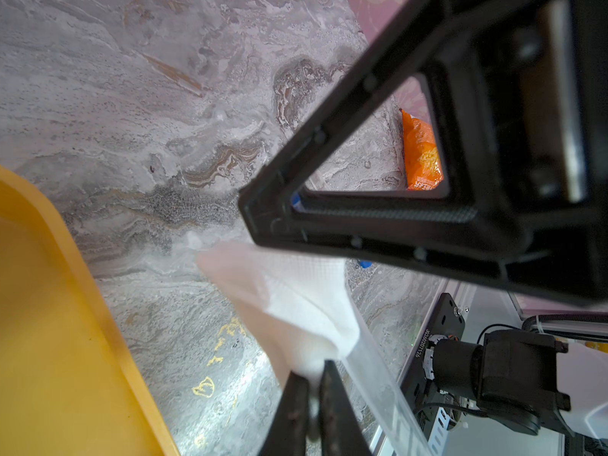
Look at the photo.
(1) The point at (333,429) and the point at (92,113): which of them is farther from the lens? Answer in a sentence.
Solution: When the point at (333,429) and the point at (92,113) are compared by camera distance, the farther is the point at (92,113).
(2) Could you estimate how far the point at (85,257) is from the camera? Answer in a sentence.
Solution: From where the picture was taken, the point at (85,257) is about 0.180 m away.
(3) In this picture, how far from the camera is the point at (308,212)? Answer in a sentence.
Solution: The point at (308,212) appears at a camera distance of 0.071 m.
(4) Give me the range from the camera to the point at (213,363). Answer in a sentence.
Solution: In this image, the depth of the point at (213,363) is roughly 0.213 m.
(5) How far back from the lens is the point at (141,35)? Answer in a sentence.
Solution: In camera coordinates, the point at (141,35) has a depth of 0.220 m.
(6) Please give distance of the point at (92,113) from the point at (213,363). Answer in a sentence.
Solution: Between the point at (92,113) and the point at (213,363), the distance is 0.201 m.
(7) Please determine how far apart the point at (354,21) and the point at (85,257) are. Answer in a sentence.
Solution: As the crow flies, the point at (354,21) to the point at (85,257) is 0.450 m.
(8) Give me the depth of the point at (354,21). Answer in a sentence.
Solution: The camera sees the point at (354,21) at a depth of 0.395 m.
